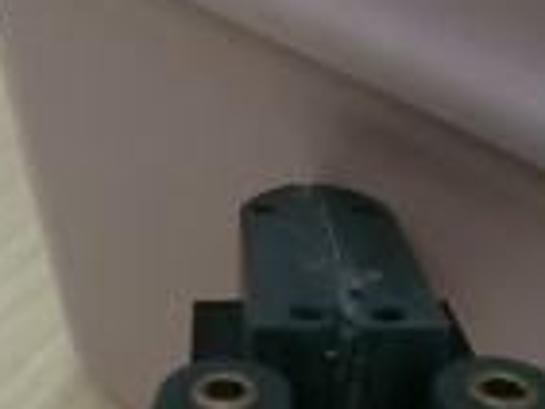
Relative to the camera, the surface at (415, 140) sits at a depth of 0.09 m.
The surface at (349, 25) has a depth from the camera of 0.09 m.
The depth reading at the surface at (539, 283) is 0.09 m.
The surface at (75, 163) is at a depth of 0.17 m.
